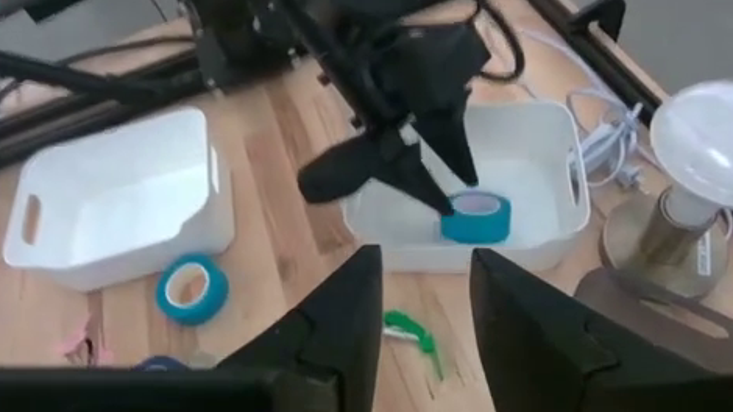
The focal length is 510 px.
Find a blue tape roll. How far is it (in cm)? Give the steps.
Position in the image: (194, 272)
Opposite edges: (167, 315), (215, 267)
Size in the image = √((215 - 167)² + (315 - 267)²) = 68 px
Physical size ≈ 6.0 cm
Distance from the camera = focal length · physical size / size in the image = 510 · 6.0 / 68 = 45.0 cm
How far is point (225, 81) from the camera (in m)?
0.645
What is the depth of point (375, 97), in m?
0.353
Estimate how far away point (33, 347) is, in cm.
48.9
